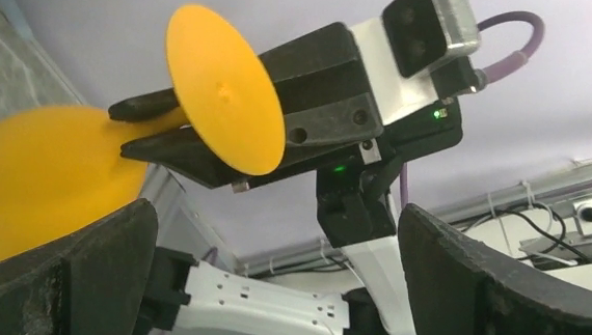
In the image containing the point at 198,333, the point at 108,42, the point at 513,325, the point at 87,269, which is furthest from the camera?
the point at 198,333

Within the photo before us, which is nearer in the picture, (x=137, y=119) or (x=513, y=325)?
(x=513, y=325)

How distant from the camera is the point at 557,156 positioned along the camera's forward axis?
2.241 feet

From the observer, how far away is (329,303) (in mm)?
538

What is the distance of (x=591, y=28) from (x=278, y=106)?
1.807ft

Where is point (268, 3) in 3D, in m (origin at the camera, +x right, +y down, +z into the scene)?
(-0.037, -0.219, 0.590)

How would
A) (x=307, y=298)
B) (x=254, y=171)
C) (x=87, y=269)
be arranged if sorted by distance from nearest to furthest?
(x=87, y=269)
(x=254, y=171)
(x=307, y=298)

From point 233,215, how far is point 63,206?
643 mm

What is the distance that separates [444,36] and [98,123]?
0.541ft

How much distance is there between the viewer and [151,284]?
475 mm

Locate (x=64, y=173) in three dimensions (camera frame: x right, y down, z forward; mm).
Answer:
(-100, 3, 192)

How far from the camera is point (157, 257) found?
1.632 feet

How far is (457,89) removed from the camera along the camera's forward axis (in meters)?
0.229

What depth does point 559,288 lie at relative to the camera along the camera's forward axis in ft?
0.254

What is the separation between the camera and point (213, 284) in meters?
0.503

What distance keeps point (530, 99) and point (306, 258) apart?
0.461 metres

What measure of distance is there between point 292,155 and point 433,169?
0.532m

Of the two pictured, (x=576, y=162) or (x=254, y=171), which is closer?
(x=254, y=171)

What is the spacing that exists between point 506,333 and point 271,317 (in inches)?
18.03

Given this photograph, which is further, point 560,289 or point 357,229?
point 357,229

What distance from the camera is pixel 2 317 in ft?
0.229

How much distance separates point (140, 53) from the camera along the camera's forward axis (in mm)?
651

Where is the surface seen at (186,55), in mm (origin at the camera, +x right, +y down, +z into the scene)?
(-39, -40, 159)
